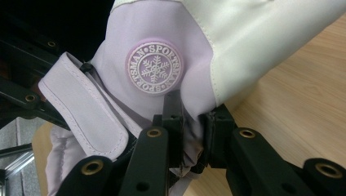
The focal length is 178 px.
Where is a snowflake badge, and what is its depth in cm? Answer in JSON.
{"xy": [153, 68], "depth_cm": 9.1}
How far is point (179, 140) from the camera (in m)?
0.077
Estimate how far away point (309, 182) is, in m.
0.054
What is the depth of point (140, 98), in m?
0.101
